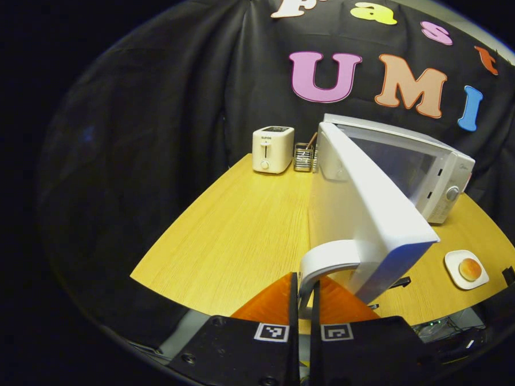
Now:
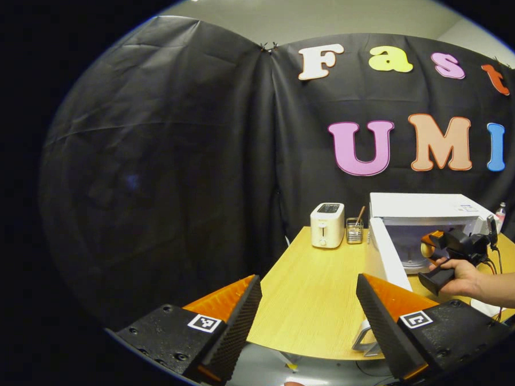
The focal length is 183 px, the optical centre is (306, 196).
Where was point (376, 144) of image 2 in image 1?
[339, 73]
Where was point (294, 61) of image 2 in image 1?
[271, 4]
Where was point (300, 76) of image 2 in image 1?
[273, 14]
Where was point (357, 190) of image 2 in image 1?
[311, 117]
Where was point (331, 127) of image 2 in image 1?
[292, 55]
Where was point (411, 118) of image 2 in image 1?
[382, 57]
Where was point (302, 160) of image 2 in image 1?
[254, 86]
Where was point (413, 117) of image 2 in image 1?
[385, 57]
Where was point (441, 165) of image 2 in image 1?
[408, 106]
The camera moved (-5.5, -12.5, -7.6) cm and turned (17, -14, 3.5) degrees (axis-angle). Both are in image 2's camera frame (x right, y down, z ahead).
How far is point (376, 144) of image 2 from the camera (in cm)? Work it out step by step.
In image 1: (339, 73)
Lens distortion: too large to triangulate
Depth: about 77.5 cm
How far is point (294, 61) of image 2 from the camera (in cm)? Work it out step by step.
In image 1: (271, 4)
Lens distortion: too large to triangulate
Depth: about 82.8 cm
